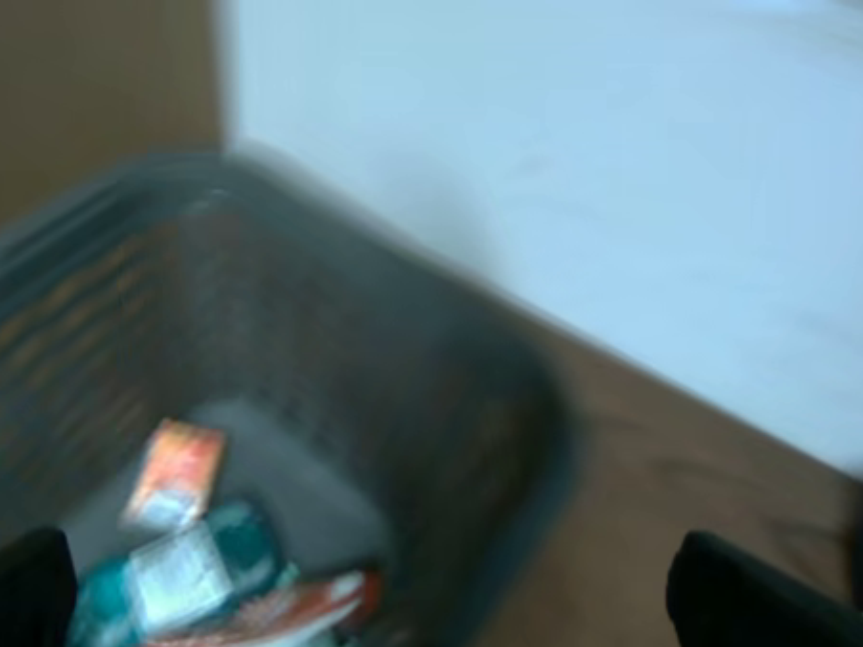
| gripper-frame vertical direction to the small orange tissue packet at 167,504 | Down. |
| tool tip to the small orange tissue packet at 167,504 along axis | 0.301 m. |
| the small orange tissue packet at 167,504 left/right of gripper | Left. |
